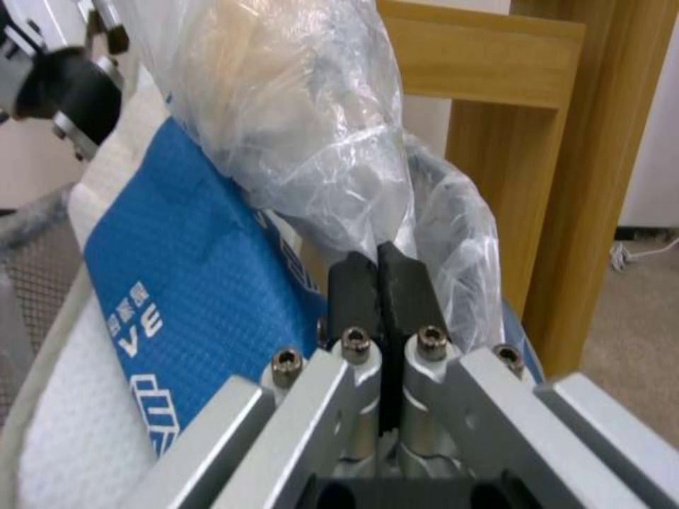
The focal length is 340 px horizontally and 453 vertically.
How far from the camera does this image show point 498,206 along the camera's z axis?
676mm

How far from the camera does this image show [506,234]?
0.653 meters

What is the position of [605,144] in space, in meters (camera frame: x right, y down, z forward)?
(0.458, -0.142, 0.587)

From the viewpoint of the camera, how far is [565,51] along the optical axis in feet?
1.771

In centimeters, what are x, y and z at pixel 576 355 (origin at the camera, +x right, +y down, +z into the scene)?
(47.4, 15.2, 68.4)

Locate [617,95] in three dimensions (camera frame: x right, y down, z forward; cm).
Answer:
(46.3, -19.9, 56.9)

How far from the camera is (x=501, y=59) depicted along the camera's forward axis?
1.704ft

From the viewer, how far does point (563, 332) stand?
0.669 meters

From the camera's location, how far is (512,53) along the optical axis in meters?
0.520

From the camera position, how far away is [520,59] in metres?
0.524

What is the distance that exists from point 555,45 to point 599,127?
15.0cm

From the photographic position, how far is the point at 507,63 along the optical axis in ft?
1.714

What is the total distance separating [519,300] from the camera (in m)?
0.670
